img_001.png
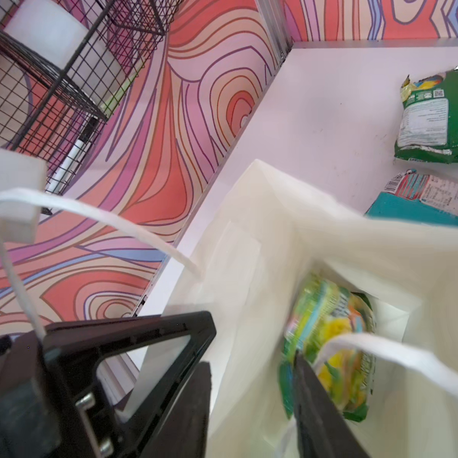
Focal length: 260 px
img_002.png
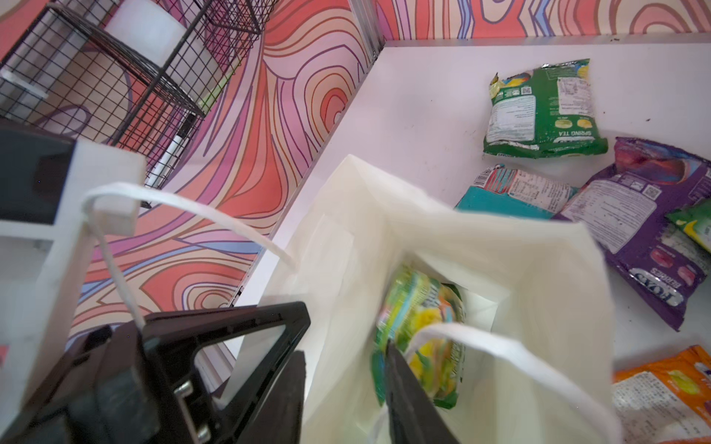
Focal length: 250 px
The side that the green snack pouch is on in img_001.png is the right.
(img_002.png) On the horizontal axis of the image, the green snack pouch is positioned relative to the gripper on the right.
